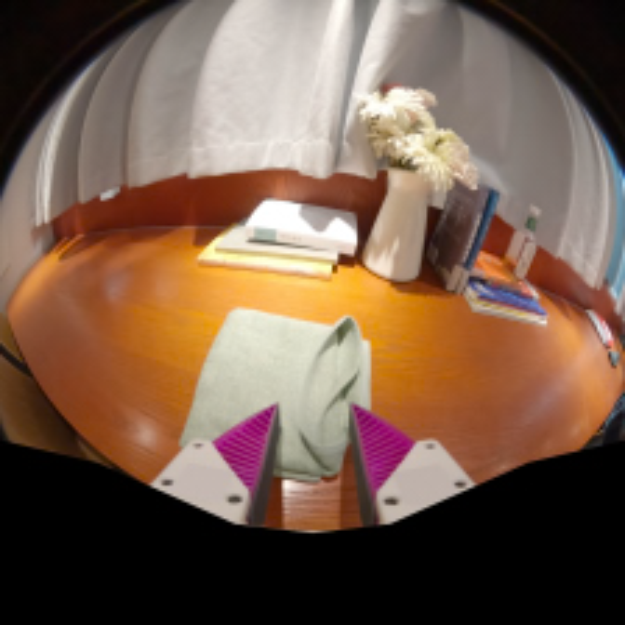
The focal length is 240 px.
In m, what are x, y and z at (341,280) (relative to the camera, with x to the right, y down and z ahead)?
(0.054, -0.059, 0.455)

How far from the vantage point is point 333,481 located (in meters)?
0.195

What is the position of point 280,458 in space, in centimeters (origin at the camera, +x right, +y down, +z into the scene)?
(-3.1, 14.1, 20.1)

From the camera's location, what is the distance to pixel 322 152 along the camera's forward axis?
0.346 m

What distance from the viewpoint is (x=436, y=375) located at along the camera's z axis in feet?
0.984

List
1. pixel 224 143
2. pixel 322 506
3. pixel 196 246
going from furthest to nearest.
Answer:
pixel 196 246, pixel 224 143, pixel 322 506

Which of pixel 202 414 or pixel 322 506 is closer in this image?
pixel 322 506

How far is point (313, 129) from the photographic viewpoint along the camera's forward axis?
33.1cm

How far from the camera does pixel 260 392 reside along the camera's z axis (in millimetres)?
256

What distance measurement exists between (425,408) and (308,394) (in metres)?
0.146

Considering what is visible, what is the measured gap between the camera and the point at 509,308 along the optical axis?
0.410 m

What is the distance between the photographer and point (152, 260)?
0.476 m

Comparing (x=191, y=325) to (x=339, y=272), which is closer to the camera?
(x=191, y=325)

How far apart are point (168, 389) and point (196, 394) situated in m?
0.044

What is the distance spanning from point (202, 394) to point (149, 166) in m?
0.537

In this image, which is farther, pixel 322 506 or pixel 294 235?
pixel 294 235

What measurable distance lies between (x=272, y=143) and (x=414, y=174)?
31.6 centimetres

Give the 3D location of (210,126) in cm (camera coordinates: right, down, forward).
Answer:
(-19.5, -35.2, 33.0)

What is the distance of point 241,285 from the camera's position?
1.372 ft

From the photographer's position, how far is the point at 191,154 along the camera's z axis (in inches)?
14.07

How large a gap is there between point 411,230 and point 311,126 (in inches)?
10.49

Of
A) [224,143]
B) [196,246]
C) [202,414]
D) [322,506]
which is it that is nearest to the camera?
[322,506]

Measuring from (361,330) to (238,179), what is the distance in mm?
488
